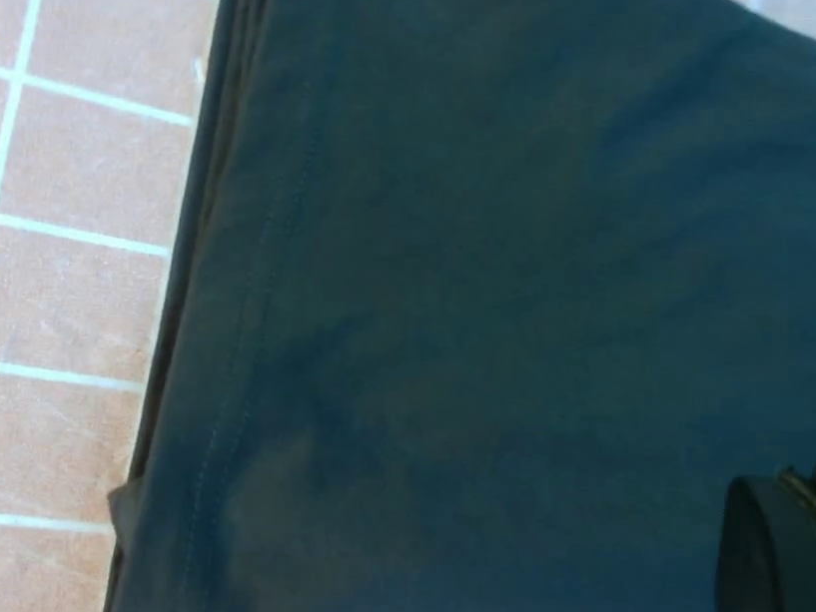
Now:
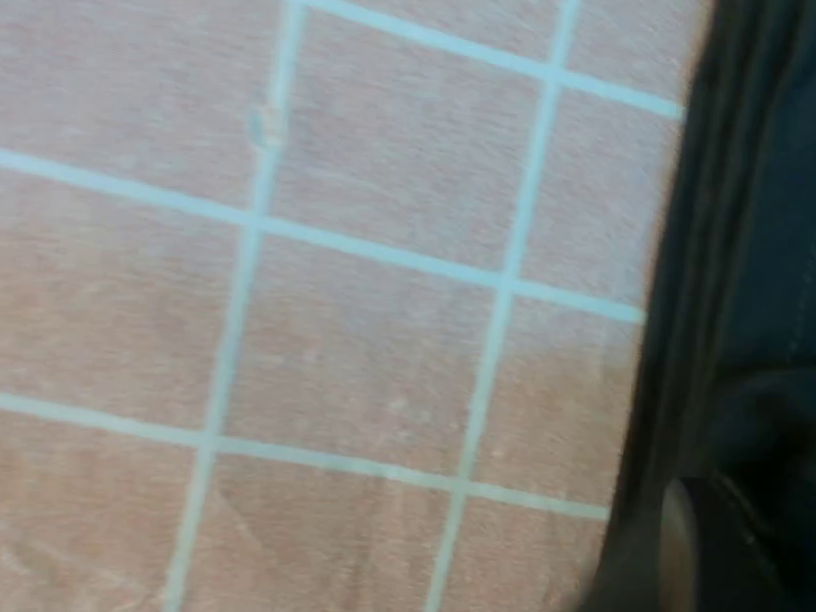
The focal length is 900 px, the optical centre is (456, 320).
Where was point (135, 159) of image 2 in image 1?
[120, 85]
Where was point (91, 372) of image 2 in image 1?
[97, 211]
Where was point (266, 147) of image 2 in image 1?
[197, 79]
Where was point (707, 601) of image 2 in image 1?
on the gripper
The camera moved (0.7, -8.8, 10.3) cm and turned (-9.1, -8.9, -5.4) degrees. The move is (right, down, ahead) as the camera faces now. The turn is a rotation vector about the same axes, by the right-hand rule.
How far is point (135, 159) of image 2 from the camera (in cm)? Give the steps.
Match in image 1: (120, 85)
Lens distortion: small
Without the rotation = (120, 85) rotated by (9.1, 8.9, 5.4) degrees = (288, -87)
Disparity in y = -87 - 159 = -246 px
Pixels from centre = -87 - 320 = -407 px
Depth = (focal length × move down - pixels from centre × move ahead) / disparity = (900 × (-8.8) - (-407) × 10.3) / (-246) = (-7920 - (-4192.1)) / (-246) = -3727.9 / (-246) = 15.2 cm
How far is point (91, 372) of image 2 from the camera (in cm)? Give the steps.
Match in image 1: (97, 211)
Lens distortion: small
Without the rotation = (97, 211) rotated by (9.1, 8.9, 5.4) degrees = (260, 44)
Disparity in y = 44 - 372 = -328 px
Pixels from centre = 44 - 320 = -276 px
Depth = (focal length × move down - pixels from centre × move ahead) / disparity = (900 × (-8.8) - (-276) × 10.3) / (-328) = (-7920 - (-2842.8)) / (-328) = -5077.2 / (-328) = 15.5 cm
